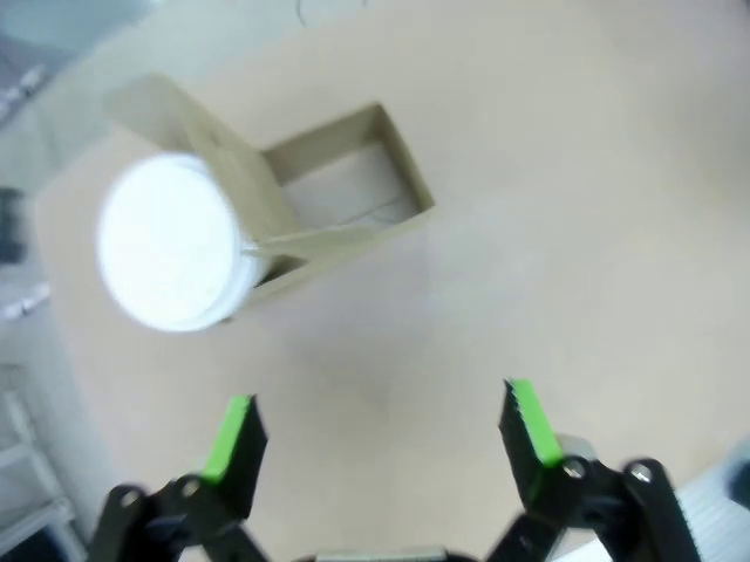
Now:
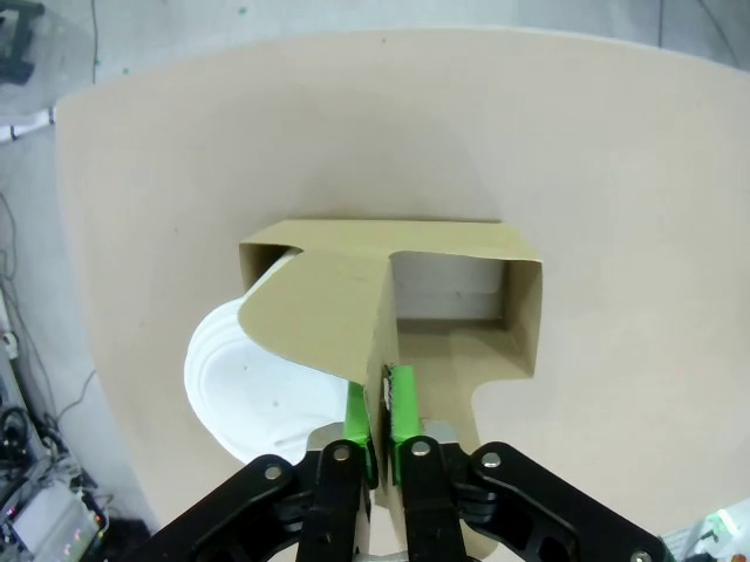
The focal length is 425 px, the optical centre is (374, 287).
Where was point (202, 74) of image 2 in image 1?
[131, 141]
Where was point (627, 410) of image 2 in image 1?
[613, 292]
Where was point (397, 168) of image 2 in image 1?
hidden
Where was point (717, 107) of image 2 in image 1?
out of view
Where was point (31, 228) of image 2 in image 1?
[54, 392]
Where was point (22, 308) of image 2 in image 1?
[64, 470]
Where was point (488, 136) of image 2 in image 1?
[353, 98]
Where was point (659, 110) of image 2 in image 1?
[495, 22]
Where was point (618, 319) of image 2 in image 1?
[547, 201]
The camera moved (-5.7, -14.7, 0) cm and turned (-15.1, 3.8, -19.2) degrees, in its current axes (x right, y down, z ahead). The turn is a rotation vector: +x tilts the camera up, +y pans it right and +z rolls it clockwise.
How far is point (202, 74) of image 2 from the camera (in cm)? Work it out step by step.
Match in image 1: (131, 141)
Lens distortion: too large to triangulate
Depth ≈ 30.1 cm
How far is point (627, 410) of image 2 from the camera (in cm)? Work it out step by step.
Match in image 1: (613, 292)
Lens distortion: too large to triangulate
Depth ≈ 36.9 cm
